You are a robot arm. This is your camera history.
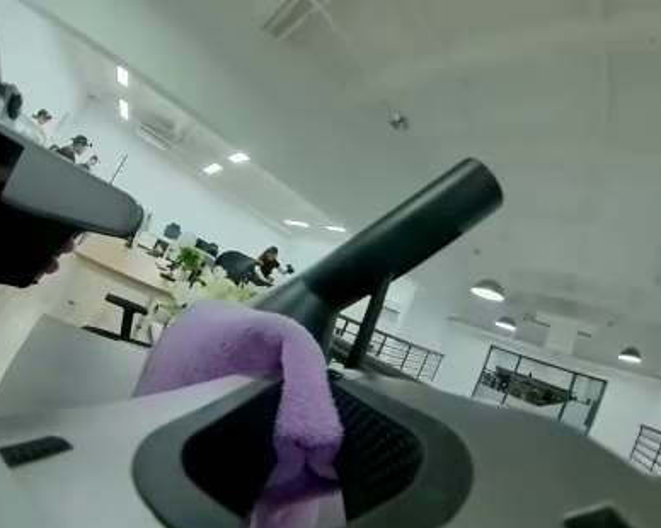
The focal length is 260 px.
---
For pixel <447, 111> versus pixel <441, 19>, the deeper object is pixel <447, 111>.
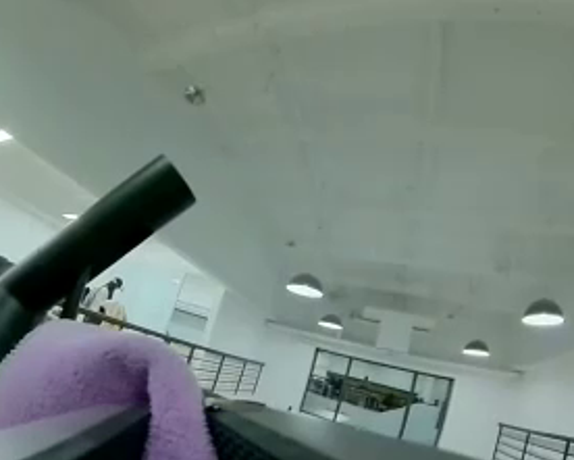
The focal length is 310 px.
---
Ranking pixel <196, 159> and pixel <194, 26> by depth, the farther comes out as pixel <196, 159>.
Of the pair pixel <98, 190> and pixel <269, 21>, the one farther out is pixel <98, 190>.
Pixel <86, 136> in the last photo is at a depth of 7.9 feet.
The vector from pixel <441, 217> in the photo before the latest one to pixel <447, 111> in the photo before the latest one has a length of 10.1 feet.
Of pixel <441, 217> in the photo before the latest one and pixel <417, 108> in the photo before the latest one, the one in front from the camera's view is pixel <441, 217> in the photo before the latest one.
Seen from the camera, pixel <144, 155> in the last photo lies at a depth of 10.1 feet.
